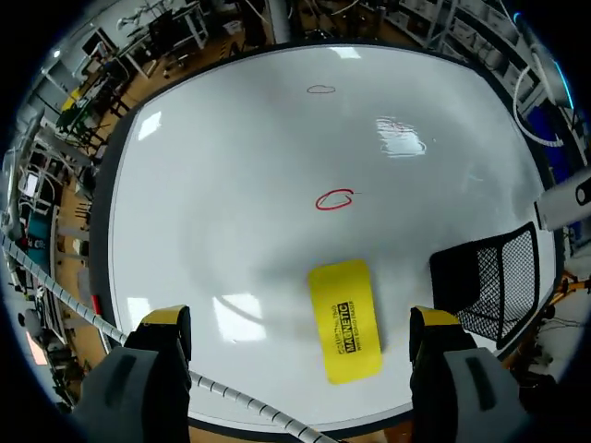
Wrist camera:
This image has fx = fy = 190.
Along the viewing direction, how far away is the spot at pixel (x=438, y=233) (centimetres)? Roughly 17.0 centimetres from the viewpoint.
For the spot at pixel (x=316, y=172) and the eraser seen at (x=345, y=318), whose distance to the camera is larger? The spot at pixel (x=316, y=172) is further away.
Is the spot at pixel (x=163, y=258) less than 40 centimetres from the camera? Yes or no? yes
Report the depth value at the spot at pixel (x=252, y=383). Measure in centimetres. Around 15.3 centimetres.
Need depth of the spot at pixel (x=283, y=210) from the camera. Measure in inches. Its depth is about 7.4 inches.
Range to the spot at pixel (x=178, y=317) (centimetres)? Roughly 7.4 centimetres from the viewpoint.
